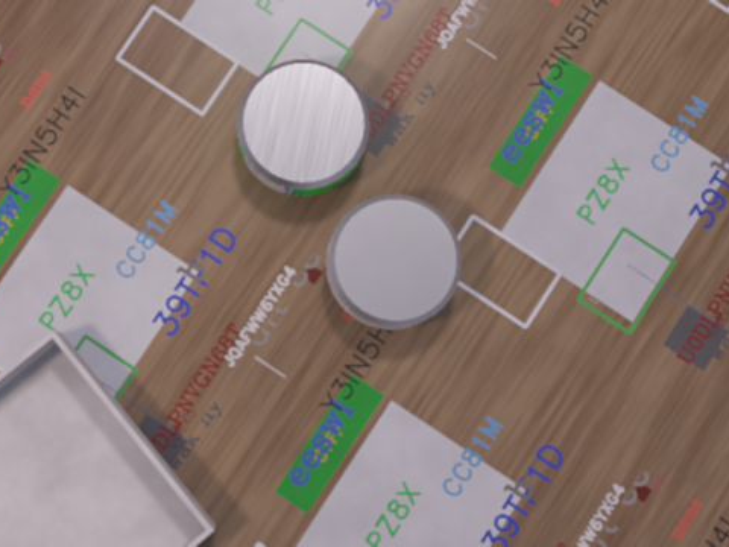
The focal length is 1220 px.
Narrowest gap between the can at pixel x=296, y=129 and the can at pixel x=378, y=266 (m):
0.020 m
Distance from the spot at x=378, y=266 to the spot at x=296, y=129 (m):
0.102 m
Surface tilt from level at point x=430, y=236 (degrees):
0 deg
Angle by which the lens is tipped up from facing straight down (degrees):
7 deg
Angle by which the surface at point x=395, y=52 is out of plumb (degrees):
90 deg
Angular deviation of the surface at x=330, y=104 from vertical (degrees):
90 deg
